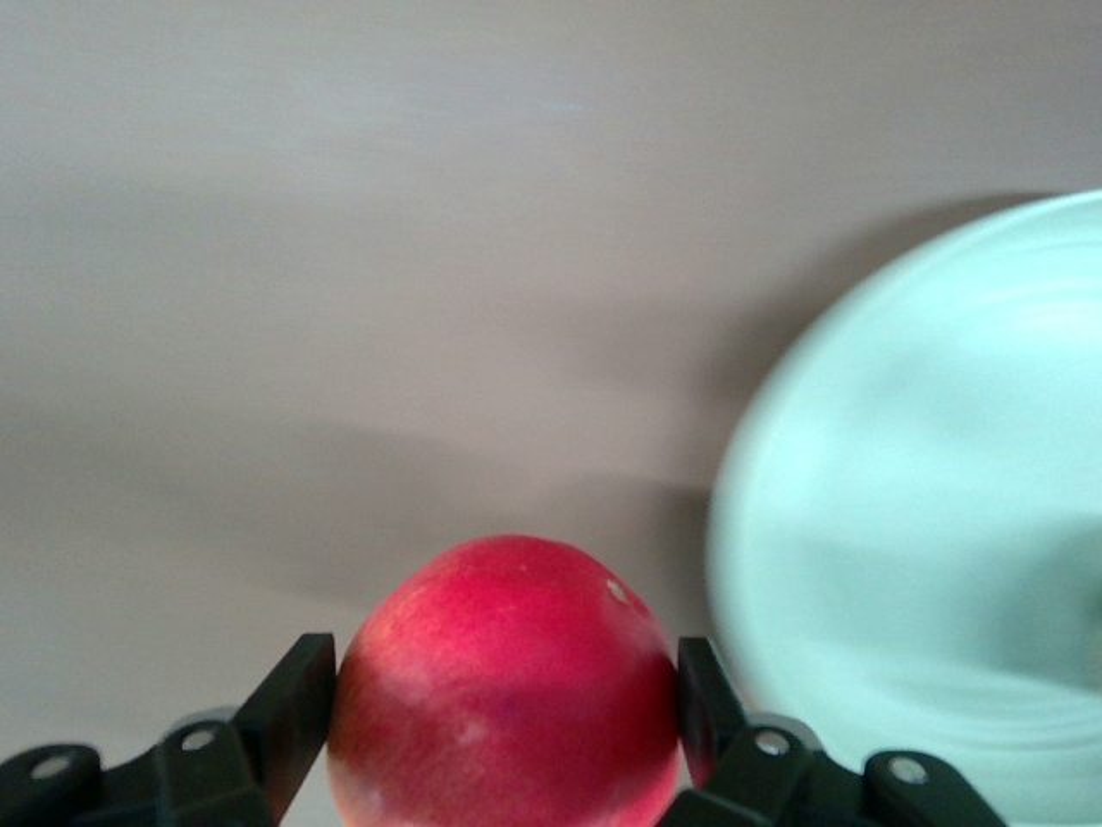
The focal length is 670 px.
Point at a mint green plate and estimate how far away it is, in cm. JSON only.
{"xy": [904, 533], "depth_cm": 23.7}
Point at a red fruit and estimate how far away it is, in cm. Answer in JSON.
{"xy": [507, 681], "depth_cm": 12.8}
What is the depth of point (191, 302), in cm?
25.2
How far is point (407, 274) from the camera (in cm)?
24.0
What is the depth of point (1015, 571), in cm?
23.7
